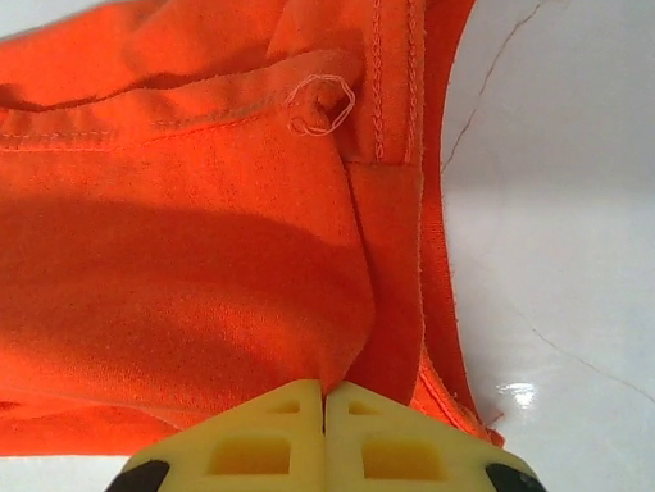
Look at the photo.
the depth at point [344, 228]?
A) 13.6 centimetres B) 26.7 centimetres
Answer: A) 13.6 centimetres
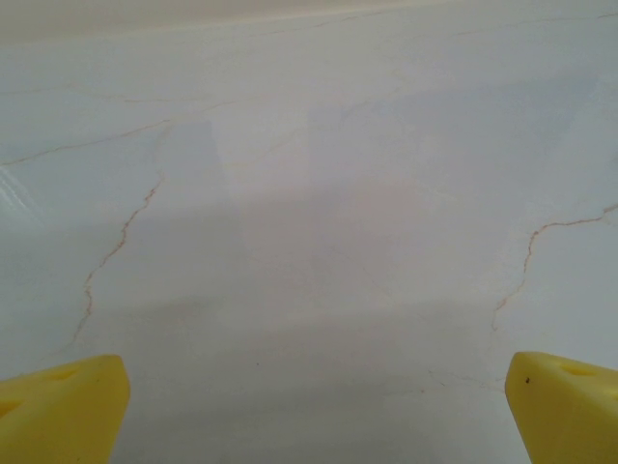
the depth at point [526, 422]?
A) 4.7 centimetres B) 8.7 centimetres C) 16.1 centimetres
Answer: B) 8.7 centimetres
